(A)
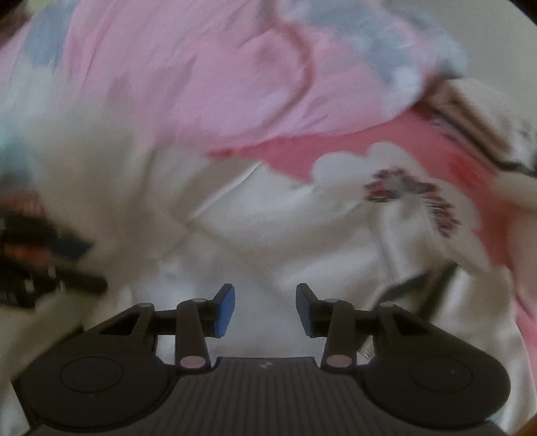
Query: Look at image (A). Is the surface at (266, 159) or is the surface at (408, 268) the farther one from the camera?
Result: the surface at (266, 159)
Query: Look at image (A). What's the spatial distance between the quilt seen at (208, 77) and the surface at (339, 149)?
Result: around 20.5cm
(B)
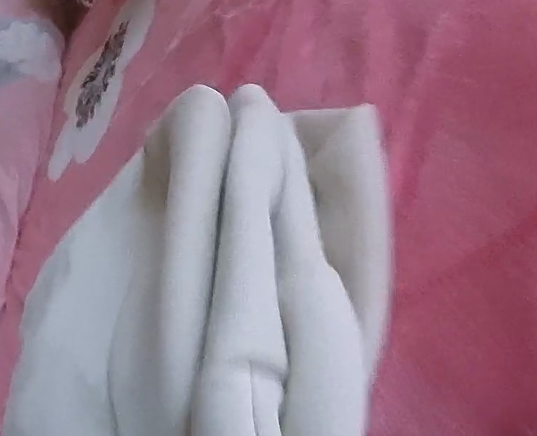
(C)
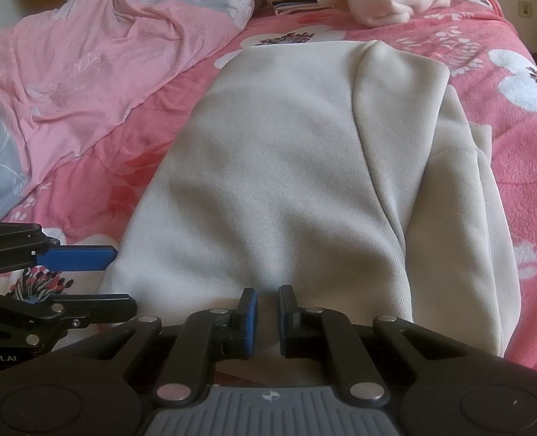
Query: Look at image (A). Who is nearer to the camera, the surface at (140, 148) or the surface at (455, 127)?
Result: the surface at (140, 148)
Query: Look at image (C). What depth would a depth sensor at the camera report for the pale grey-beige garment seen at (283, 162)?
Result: around 18.1cm
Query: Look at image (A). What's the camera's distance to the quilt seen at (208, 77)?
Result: around 28.6cm
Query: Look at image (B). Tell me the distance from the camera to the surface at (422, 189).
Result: around 14.4cm
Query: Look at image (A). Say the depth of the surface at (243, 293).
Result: around 17.1cm
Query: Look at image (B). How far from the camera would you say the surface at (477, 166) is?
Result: around 13.3cm
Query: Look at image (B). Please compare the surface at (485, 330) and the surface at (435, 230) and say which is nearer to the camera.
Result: the surface at (485, 330)
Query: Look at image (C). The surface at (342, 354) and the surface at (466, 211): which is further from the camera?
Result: the surface at (466, 211)
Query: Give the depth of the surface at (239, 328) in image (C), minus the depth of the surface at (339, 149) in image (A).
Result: -22.6cm
